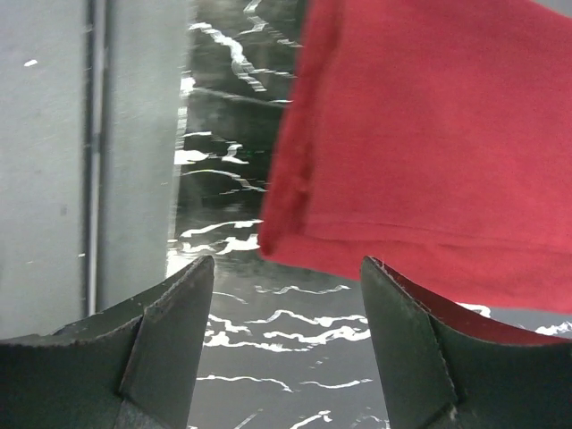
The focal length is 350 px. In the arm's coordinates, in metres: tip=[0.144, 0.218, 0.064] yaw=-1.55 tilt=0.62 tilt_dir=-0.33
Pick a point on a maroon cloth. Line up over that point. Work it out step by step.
Maroon cloth: pixel (424, 154)
Where the gripper would land: (264, 228)
Error right in the picture ≈ 0.087 m
Error up in the picture ≈ 0.040 m
Picture right, in the arm's axes = (cos(yaw), sin(yaw)) = (cos(-1.55), sin(-1.55)) = (0.021, -1.000)
Picture up, in the arm's axes = (-sin(yaw), cos(yaw)) = (1.000, 0.021)
Move = error right * picture right + error up * picture up = 0.087 * (0.021, -1.000) + 0.040 * (1.000, 0.021) = (0.042, -0.086) m
Goal = tip + move = (0.144, 0.218) + (0.042, -0.086) = (0.186, 0.132) m
Length of the move = sqrt(0.042^2 + (-0.086)^2) = 0.096 m
Already lined up (within 0.02 m)? 0.096 >= 0.02, so no
